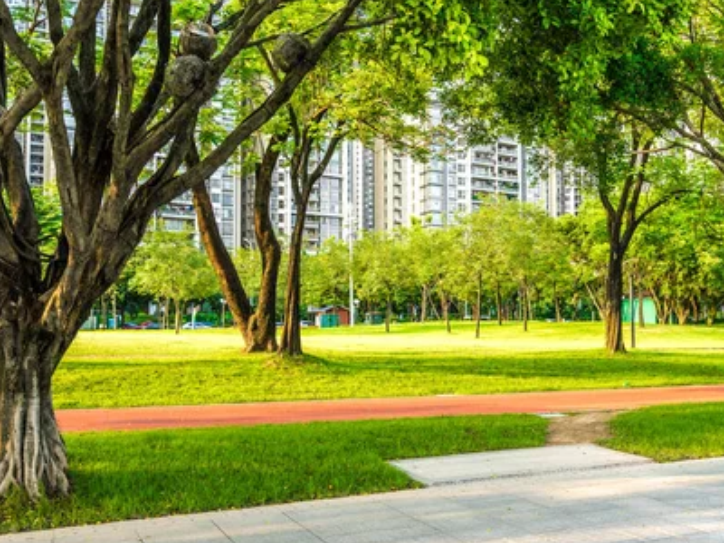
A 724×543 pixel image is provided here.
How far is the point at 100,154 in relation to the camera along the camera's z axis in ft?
26.2

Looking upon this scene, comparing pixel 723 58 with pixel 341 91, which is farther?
pixel 341 91

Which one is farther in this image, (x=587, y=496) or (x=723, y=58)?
(x=723, y=58)

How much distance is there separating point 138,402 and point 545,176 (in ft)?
35.7

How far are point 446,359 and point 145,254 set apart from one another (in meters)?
39.1

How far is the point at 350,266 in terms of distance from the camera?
74.1 m

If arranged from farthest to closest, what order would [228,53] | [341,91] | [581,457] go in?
[341,91]
[581,457]
[228,53]

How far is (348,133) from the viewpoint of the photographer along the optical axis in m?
22.1

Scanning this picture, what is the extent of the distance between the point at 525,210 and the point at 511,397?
39.2 meters

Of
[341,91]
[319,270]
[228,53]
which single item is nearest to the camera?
[228,53]

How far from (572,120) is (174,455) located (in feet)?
19.2

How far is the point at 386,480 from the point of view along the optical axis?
8.17 meters

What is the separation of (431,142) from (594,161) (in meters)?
6.55

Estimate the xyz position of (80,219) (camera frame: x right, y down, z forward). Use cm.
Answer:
(-246, -45, 705)

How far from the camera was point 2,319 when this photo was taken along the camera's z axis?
23.8 feet

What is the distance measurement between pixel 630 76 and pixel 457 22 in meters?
6.09

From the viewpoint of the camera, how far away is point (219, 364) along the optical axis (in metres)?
21.0

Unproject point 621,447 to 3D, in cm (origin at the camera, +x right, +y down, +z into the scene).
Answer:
(334, 227, 1002)

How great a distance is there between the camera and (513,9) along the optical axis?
298 inches

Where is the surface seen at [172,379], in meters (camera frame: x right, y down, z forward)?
(-4.36, 2.49, 18.44)

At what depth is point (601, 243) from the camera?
42899 mm

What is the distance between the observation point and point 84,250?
23.1 feet

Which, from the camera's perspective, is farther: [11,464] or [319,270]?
[319,270]
